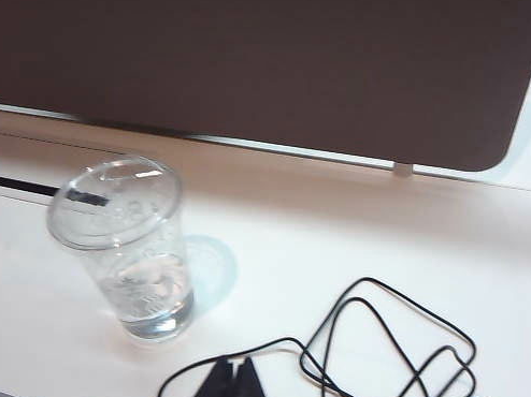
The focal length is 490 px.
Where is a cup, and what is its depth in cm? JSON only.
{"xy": [113, 214], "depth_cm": 34.3}
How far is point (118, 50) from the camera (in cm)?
54.9
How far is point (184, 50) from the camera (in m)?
0.520
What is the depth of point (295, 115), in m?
0.541
